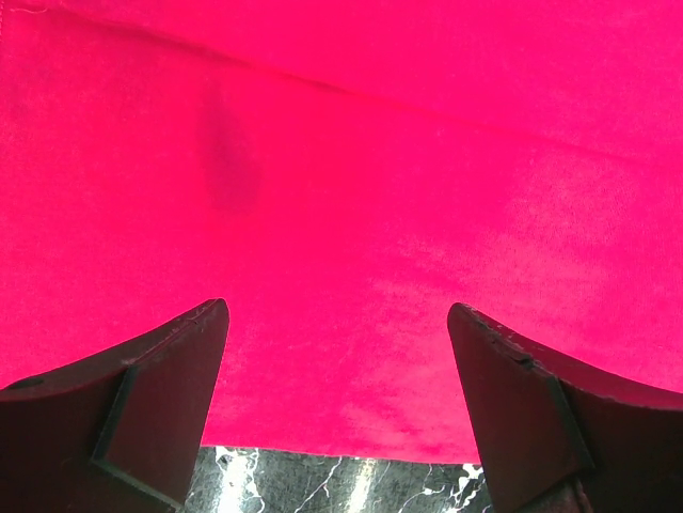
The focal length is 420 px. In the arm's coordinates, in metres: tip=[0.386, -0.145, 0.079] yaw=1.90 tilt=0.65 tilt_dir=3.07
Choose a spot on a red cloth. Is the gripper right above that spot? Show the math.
Red cloth: at (343, 168)
Where the gripper would land: (301, 263)
Gap right in the image ≈ 0.022 m
Gap up in the image ≈ 0.048 m
Image right, in the arm's axes = (cos(yaw), sin(yaw)) = (cos(1.90), sin(1.90)) = (-0.323, 0.946)
Image up, in the arm's axes = (-sin(yaw), cos(yaw)) = (-0.946, -0.323)
Move = gap right × image right + gap up × image up = 0.022 × (-0.323, 0.946) + 0.048 × (-0.946, -0.323) = (-0.053, 0.005) m
Goal = tip + move = (0.386, -0.145) + (-0.053, 0.005) = (0.333, -0.140) m
Distance to move = √((-0.053)² + 0.005²) = 0.053 m
Lined up (within 0.02 m)? 0.053 ≥ 0.02, so no
